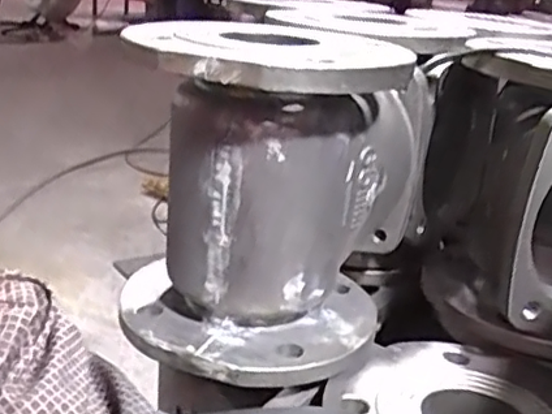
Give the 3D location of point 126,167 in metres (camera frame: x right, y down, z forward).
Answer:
(-0.419, -0.112, 2.048)

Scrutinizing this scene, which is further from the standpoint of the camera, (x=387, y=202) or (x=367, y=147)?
(x=387, y=202)

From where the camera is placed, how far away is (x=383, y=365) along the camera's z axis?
0.485 metres

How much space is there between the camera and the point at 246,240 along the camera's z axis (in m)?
0.442

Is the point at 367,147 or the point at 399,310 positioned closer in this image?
the point at 367,147

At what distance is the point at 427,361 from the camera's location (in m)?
0.494

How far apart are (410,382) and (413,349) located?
0.047 metres

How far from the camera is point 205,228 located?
443 mm

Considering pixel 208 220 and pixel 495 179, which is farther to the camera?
pixel 495 179

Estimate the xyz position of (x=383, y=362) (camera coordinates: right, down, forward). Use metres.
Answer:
(0.072, 0.105, 0.490)

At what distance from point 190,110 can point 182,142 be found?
21 mm

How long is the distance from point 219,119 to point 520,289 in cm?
21.5

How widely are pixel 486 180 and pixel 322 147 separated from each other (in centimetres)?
16.2

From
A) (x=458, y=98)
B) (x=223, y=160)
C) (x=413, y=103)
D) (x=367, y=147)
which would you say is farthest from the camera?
(x=458, y=98)

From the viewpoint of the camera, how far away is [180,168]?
17.70 inches

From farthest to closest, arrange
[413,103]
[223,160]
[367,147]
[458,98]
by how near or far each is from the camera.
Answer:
[458,98], [413,103], [367,147], [223,160]

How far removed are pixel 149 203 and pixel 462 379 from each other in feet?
4.577

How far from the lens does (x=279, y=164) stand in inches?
16.79

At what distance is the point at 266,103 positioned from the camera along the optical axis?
1.355ft

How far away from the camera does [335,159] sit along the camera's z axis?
0.446 meters

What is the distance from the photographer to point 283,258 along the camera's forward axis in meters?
0.447

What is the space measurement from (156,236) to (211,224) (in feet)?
3.996

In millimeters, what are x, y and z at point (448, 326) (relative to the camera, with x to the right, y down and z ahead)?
(131, 90, 556)
